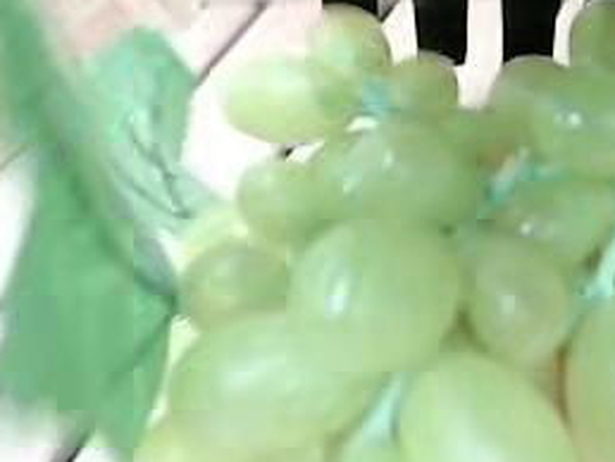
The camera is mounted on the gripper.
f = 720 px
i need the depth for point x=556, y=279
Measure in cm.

10.6 centimeters

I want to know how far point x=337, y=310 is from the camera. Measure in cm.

10.0 centimeters

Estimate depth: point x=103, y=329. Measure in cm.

12.2 centimeters

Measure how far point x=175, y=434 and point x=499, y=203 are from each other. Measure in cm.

5.8 centimeters

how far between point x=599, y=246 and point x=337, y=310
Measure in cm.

4.5 centimeters

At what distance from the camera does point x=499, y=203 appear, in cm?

11.5 centimeters

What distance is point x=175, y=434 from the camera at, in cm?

11.3 centimeters

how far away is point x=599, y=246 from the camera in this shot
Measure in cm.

11.2 centimeters

